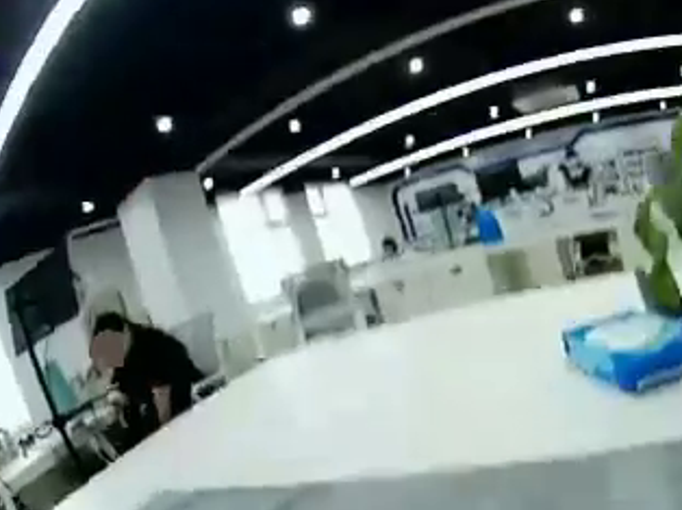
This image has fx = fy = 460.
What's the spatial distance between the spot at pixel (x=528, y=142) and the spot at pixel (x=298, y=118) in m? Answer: 3.02 meters
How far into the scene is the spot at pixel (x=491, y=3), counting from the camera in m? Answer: 3.40 meters
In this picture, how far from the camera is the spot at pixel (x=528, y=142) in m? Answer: 5.73 meters
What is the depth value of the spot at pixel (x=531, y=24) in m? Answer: 3.95 meters
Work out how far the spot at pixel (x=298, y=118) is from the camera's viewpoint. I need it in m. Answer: 4.88 meters
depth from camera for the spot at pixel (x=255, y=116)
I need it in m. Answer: 4.29 meters
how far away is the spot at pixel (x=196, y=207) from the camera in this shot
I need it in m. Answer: 4.65 meters
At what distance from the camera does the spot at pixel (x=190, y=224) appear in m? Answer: 4.47 meters
